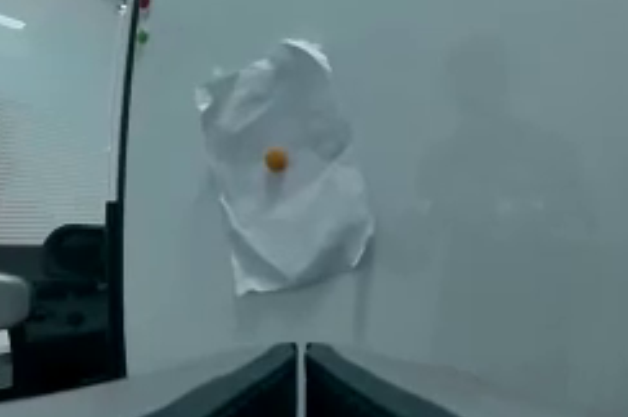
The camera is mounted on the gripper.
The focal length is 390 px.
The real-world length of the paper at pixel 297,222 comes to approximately 11.4 inches.
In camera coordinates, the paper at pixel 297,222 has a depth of 17.7 inches.
